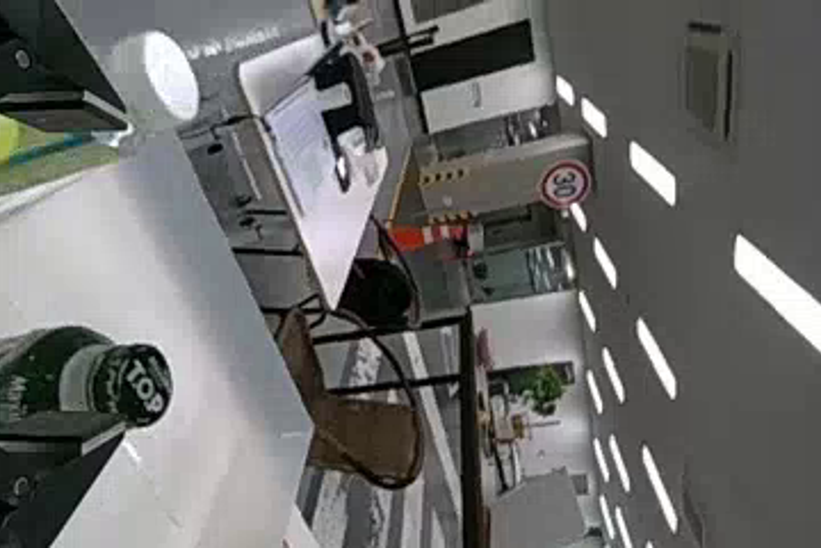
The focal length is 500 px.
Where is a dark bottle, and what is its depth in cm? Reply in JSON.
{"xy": [53, 371], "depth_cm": 22.0}
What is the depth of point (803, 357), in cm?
306.3
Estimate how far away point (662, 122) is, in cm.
439.5
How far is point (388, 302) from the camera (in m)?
1.778
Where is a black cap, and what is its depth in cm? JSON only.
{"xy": [131, 387], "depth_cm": 22.1}
